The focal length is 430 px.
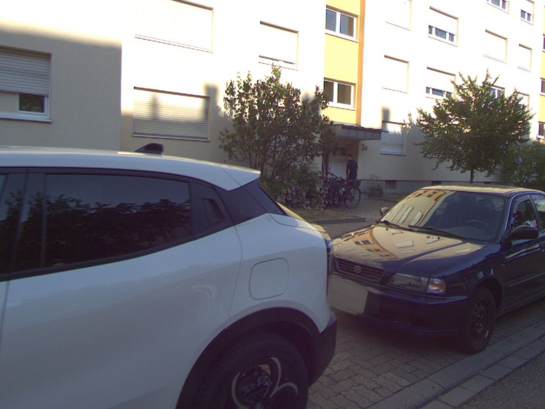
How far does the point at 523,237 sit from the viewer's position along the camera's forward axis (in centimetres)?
427

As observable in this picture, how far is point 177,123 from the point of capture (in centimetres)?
1352

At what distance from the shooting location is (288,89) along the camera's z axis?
12.8 metres

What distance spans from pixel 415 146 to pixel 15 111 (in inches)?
641

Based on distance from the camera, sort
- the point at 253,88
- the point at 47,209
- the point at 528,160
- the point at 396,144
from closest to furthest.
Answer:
the point at 47,209
the point at 253,88
the point at 396,144
the point at 528,160

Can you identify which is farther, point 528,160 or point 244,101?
point 528,160

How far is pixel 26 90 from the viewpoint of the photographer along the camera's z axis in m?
8.96

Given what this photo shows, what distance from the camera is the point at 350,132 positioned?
52.6ft

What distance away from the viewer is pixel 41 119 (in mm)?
8999

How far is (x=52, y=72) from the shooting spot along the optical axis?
9066mm

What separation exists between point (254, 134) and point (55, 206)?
1246cm

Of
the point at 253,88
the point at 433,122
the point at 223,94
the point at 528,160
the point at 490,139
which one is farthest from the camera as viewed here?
the point at 528,160

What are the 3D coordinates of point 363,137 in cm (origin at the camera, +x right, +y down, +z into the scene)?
(374, -263, 1745)

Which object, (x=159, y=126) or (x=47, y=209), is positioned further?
(x=159, y=126)

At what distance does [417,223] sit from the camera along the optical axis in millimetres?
4570

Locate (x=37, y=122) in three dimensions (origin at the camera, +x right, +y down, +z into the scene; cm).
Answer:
(-482, -163, 900)

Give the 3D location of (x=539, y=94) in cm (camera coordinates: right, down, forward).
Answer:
(1679, -664, 2655)

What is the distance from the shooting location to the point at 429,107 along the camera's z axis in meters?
20.3

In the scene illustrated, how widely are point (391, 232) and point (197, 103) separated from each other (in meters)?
10.6

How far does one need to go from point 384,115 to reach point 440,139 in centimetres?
274

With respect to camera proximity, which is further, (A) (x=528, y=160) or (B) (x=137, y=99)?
(A) (x=528, y=160)

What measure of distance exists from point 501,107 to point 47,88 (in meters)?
15.0

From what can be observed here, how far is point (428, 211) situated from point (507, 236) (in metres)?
1.54
